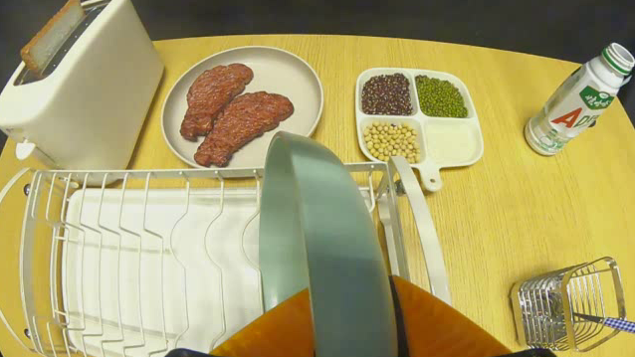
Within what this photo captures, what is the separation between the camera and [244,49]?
1.348ft

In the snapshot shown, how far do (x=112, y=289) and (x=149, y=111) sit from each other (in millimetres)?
265

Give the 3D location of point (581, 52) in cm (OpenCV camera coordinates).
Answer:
(62.7, -34.3, 53.5)

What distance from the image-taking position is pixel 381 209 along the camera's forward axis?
315 mm

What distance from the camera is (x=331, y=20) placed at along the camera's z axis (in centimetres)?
52.3

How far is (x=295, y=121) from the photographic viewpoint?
37.6 cm

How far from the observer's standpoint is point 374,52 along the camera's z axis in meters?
0.45

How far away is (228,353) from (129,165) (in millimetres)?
357

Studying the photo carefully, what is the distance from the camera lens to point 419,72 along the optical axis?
40.8 cm

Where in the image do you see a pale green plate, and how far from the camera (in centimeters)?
[329, 251], 9.7 centimeters

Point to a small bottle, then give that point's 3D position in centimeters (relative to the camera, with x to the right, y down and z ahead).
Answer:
[577,102], at (28.5, -9.2, 26.7)

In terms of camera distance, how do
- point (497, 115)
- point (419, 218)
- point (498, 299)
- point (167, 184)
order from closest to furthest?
point (419, 218), point (498, 299), point (167, 184), point (497, 115)

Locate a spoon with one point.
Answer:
[620,323]

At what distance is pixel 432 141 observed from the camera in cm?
36.0

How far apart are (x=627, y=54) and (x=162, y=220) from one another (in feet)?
1.75

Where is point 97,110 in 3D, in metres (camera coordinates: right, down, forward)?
(-0.238, -0.074, 0.282)

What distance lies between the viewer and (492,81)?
0.43m

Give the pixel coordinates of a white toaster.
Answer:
[82,86]

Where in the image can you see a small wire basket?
[571,303]

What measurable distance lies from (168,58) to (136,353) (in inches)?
18.36

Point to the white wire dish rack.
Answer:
(136, 261)

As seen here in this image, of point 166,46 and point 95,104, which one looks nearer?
point 95,104

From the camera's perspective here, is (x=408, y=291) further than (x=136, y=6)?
No
